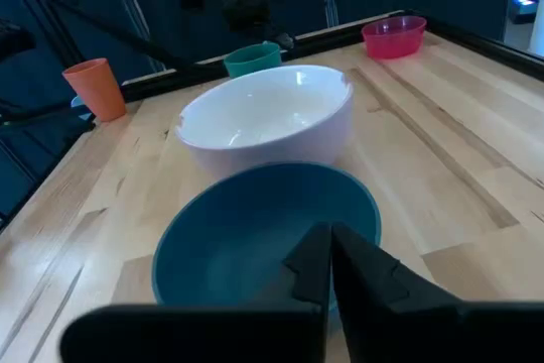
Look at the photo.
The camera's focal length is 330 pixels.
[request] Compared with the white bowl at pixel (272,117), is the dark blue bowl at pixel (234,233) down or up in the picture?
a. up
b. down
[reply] b. down
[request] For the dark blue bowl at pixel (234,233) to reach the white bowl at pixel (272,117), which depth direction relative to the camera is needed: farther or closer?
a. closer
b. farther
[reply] b. farther
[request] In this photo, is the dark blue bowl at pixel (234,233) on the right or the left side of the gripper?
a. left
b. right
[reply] a. left
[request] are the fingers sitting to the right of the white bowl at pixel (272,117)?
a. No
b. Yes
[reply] b. Yes
